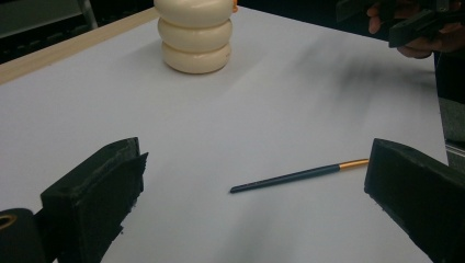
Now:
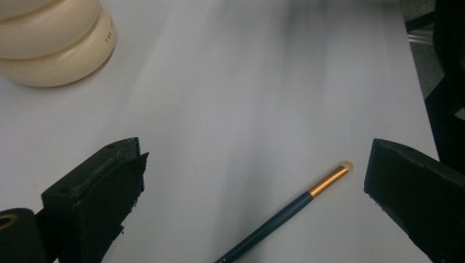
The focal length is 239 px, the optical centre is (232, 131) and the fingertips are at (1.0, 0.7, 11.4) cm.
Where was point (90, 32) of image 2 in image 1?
[220, 48]
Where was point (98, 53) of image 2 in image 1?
[218, 62]
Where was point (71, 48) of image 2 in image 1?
[207, 53]
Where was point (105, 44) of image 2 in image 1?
[224, 58]
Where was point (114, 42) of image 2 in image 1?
[228, 59]
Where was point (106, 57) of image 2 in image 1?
[221, 66]
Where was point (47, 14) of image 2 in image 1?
[208, 31]
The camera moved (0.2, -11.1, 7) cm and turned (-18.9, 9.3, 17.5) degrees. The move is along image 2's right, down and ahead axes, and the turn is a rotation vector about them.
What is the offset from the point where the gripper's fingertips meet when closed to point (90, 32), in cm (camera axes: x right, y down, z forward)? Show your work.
Same point in image 1: (220, 48)
Lens distortion: small
Without the rotation = (220, 48) rotated by (18.9, -9.3, -17.5) degrees = (130, -43)
Disparity in y = -43 - 32 = -75 px
Pixels from centre = -43 - 131 = -174 px
Depth = (focal length · move down - pixels from centre · move ahead) / disparity = (239 · (-11.1) - (-174) · 7) / (-75) = (-2652.9 - (-1218)) / (-75) = -1434.9 / (-75) = 19.1 cm
Right of the camera ≈ -11.5 cm
Down from the camera ≈ -8.0 cm
Offset = (right, down, depth) - fingertips = (-11.5, -8.0, 19.1) - (1.0, 0.7, 11.4) = (-12.5, -8.7, 7.7) cm
Between the fingers? no
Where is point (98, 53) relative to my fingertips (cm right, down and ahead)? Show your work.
Same point in image 1: (218, 62)
Lens distortion: small
Without the rotation = (218, 62) rotated by (18.9, -9.3, -17.5) degrees = (135, -23)
Disparity in y = -23 - 53 = -76 px
Pixels from centre = -23 - 131 = -154 px
Depth = (focal length · move down - pixels from centre · move ahead) / disparity = (239 · (-11.1) - (-154) · 7) / (-76) = (-2652.9 - (-1078)) / (-76) = -1574.9 / (-76) = 20.7 cm
Right of the camera ≈ -11.8 cm
Down from the camera ≈ -6.9 cm
Offset = (right, down, depth) - fingertips = (-11.8, -6.9, 20.7) - (1.0, 0.7, 11.4) = (-12.8, -7.6, 9.3) cm
Between the fingers? no
